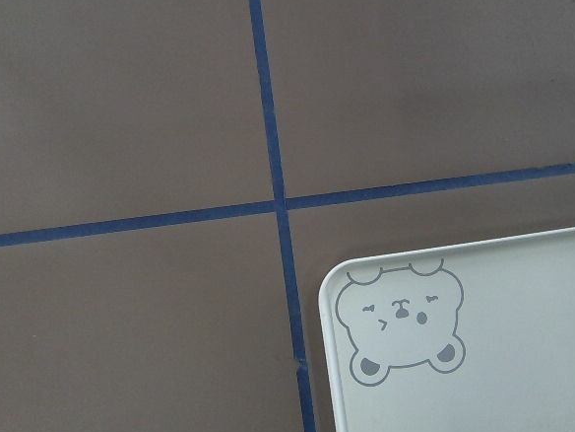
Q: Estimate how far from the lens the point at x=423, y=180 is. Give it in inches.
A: 15.8
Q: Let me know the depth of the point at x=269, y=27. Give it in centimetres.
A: 39.4
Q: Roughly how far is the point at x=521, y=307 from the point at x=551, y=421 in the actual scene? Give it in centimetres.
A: 10.5
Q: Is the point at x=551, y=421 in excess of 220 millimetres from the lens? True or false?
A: True.
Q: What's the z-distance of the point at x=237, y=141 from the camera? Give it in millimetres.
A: 390
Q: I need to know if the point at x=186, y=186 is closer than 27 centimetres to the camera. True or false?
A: False.
